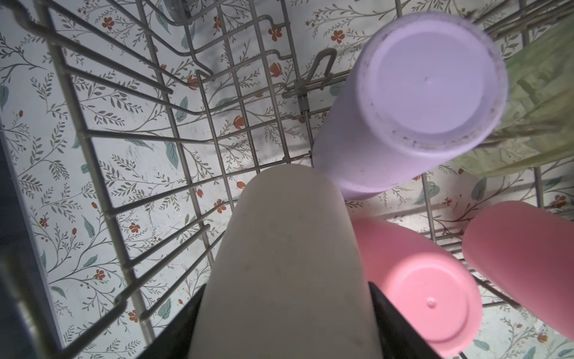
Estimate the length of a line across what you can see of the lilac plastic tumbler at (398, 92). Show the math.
Real size ≈ 5.7 cm
Edges: (372, 37), (434, 166)
Size in pixels = √((434 - 372)² + (166 - 37)²) = 143 px
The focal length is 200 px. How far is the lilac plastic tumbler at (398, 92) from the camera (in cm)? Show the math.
Distance from the camera = focal length · real size / size in pixels = 200 · 5.7 / 143 = 8.0 cm
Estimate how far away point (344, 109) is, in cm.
9.9
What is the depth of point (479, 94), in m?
0.08
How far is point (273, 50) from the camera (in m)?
0.23
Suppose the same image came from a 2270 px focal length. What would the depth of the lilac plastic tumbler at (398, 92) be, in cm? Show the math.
Distance from the camera = focal length · real size / size in pixels = 2270 · 5.7 / 143 = 90.5 cm
